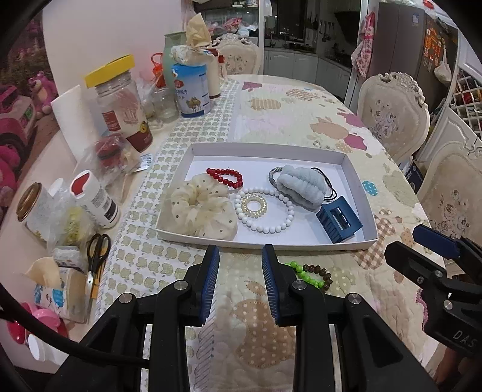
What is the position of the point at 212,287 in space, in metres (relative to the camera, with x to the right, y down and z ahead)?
(-0.016, 0.046, 0.093)

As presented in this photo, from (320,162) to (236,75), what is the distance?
29.65 inches

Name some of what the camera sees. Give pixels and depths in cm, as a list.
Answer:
- quilted tabletop (301,100): 59.6 cm

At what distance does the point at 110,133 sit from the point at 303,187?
0.443 metres

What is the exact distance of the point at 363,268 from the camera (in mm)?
232

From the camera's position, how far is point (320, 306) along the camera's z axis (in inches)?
2.45

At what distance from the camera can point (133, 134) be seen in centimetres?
37.8

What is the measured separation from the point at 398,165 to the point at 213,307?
921mm

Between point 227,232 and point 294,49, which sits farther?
point 294,49

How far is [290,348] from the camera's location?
174 millimetres

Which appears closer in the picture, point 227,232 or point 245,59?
point 227,232

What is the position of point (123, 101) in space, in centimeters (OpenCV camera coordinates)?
(-26.4, -22.8, 30.7)

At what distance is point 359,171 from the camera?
0.362 m

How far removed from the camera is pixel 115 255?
0.806ft

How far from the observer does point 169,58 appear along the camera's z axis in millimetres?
445

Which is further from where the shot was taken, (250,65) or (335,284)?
(250,65)

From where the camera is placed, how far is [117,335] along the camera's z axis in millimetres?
44

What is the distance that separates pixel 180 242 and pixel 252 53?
1529 millimetres
